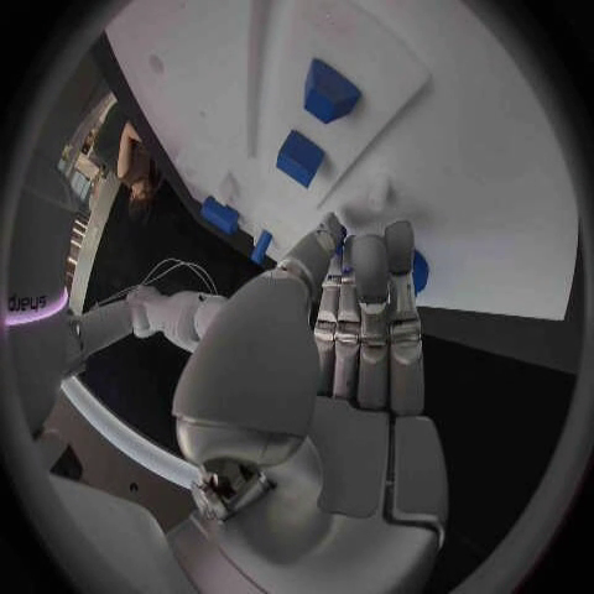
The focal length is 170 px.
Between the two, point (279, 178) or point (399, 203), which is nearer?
point (399, 203)

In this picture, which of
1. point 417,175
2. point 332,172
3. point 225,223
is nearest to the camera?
point 417,175

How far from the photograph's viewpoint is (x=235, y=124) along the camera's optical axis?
0.08m

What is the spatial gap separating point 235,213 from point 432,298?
284mm

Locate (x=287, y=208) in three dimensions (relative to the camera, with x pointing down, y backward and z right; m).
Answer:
(-0.070, -0.156, -0.011)

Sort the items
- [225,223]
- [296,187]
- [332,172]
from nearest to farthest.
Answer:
[332,172], [296,187], [225,223]

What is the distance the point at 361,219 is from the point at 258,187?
3.92 inches

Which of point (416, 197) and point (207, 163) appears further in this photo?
point (207, 163)

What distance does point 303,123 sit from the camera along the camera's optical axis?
2.59 inches

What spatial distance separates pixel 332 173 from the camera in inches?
3.38

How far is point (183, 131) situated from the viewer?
0.330 feet

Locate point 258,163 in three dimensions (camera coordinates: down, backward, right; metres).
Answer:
(-0.084, -0.114, -0.032)

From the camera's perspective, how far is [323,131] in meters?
0.06

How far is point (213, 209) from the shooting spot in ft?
0.74

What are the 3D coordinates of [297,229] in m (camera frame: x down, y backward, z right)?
(-0.062, -0.184, -0.002)

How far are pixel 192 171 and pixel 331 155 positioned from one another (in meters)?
0.19

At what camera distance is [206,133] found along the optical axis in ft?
0.31

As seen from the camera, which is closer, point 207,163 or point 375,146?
point 375,146

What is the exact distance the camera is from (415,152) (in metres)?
0.05

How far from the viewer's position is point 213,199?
22.4cm

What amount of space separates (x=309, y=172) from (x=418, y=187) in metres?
0.06

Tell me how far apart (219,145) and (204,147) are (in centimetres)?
2.5

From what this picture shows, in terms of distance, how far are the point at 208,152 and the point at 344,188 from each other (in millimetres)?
124
